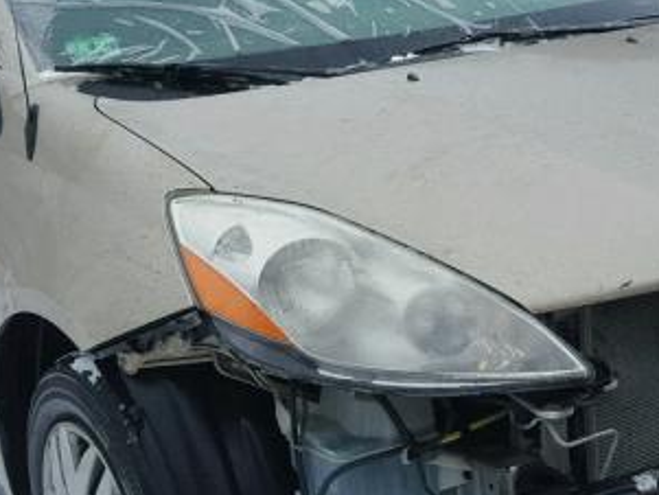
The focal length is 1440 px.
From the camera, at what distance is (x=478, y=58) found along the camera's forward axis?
10.3 feet

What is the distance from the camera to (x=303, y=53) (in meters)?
3.10

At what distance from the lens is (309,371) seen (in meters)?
2.30

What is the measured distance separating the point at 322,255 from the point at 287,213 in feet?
0.35

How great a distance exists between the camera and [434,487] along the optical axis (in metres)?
2.50

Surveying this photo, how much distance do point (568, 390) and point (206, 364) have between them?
0.68 metres

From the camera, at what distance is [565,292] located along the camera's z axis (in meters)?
2.36

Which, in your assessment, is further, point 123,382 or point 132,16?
point 132,16

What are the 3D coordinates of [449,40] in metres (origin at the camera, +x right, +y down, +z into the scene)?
(0.27, -0.46, 3.23)

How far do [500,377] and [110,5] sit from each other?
1.40 meters

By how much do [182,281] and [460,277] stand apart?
0.48 m

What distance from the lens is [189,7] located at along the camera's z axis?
3.22 meters

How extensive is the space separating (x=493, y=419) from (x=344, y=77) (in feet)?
2.80

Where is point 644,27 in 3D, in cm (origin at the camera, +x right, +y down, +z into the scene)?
(76, -53, 346)

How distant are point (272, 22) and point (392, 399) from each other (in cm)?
107

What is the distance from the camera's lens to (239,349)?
7.73 ft

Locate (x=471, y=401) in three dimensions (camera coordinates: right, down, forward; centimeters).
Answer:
(25, 27, 251)

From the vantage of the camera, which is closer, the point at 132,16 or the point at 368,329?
the point at 368,329

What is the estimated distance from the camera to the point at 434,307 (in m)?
2.35

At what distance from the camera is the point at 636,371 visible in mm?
2560
